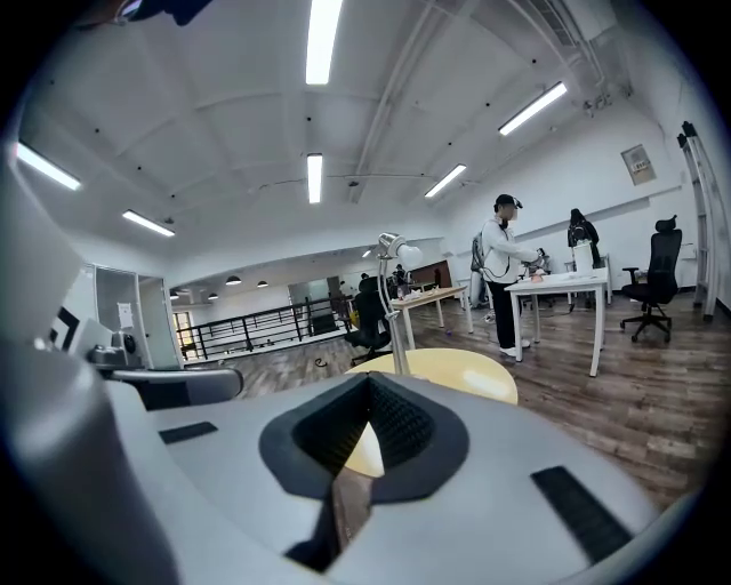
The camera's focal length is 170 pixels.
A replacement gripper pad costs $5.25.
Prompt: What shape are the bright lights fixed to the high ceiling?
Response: They are long, narrow rectangles.

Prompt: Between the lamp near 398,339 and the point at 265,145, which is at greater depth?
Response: point at 265,145

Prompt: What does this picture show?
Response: It shows a fisheye view past a gripper into a bright workroom where a person is standing at a table.

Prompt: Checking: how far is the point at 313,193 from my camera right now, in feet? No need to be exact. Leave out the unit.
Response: 9

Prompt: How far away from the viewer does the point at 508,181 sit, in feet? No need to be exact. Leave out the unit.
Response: 9

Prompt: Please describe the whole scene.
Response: A wide fisheye view shows a large white-walled room with a wooden-looking floor and bright ceiling lights. A person in a dark cap stands at a white table on the right, with black office chairs and other tables around the room. A grey gripper with dark jaws fills the foreground, and a dark railing runs along the left side of the room.

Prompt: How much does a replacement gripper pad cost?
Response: A replacement gripper pad costs $5.25.

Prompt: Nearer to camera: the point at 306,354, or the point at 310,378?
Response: point at 310,378

